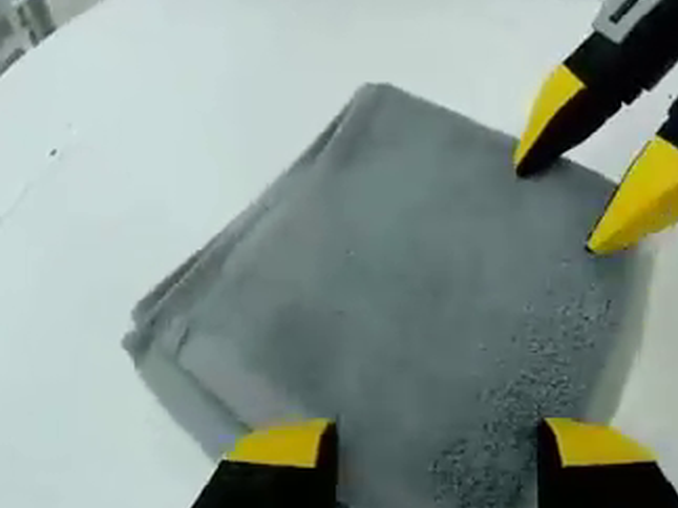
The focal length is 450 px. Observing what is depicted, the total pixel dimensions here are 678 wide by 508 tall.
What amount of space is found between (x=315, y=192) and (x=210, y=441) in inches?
4.44

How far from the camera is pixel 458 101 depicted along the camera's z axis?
0.282 m

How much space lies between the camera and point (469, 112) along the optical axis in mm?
273

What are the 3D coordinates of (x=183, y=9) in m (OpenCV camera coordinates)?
(-0.244, -0.333, 0.544)

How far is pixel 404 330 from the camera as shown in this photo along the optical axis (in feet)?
0.497

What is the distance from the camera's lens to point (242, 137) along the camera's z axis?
304 millimetres

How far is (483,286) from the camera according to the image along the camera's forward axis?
0.154m

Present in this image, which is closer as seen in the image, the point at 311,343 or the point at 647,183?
the point at 647,183

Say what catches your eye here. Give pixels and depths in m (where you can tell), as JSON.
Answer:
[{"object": "white table", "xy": [28, 259]}, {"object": "grey towel", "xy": [387, 311], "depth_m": 0.157}]

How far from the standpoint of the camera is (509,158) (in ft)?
0.610

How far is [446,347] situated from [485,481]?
0.047m

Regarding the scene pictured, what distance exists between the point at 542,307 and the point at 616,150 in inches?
6.00

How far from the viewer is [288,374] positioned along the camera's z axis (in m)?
0.150

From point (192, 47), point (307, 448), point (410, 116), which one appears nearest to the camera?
point (307, 448)

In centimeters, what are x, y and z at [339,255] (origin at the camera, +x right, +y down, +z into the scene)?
(0.0, 0.0, 17.5)

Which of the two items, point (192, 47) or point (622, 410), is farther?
point (192, 47)

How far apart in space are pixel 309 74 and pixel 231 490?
1.065ft

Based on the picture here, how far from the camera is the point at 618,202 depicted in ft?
0.411
